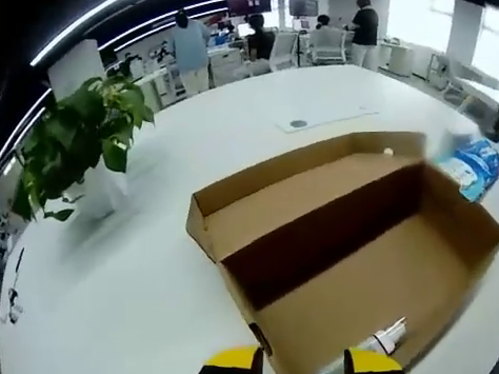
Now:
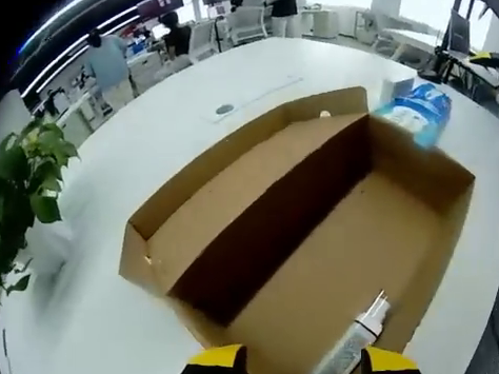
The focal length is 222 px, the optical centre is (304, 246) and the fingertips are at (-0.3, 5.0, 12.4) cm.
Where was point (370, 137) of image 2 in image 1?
[422, 182]
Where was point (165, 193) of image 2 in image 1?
[233, 181]
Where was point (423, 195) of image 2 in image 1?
[457, 245]
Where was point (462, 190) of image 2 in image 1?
[492, 246]
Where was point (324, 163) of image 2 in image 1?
[376, 196]
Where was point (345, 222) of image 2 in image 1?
[380, 253]
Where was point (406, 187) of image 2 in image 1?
[444, 234]
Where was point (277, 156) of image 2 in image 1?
[339, 178]
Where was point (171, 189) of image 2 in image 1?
[239, 179]
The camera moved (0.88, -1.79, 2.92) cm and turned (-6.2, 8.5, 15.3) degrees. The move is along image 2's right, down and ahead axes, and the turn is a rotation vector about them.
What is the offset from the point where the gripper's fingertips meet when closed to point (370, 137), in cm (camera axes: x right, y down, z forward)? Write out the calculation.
In image 1: (422, 182)
Lens distortion: too large to triangulate
Estimated depth ≈ 25.5 cm
Right of the camera ≈ 8.5 cm
Down from the camera ≈ -14.1 cm
Offset = (right, down, depth) - fingertips = (8.5, -14.1, 25.5) - (-0.3, 5.0, 12.4) = (8.8, -19.1, 13.1) cm
Between the fingers? no
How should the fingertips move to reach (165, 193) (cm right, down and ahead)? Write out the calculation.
In image 1: (233, 181)
Lens distortion: too large to triangulate
Estimated depth ≈ 24.0 cm
Right of the camera ≈ -17.9 cm
Down from the camera ≈ -6.8 cm
Offset = (right, down, depth) - fingertips = (-17.9, -6.8, 24.0) - (-0.3, 5.0, 12.4) = (-17.6, -11.8, 11.6) cm
Between the fingers? no
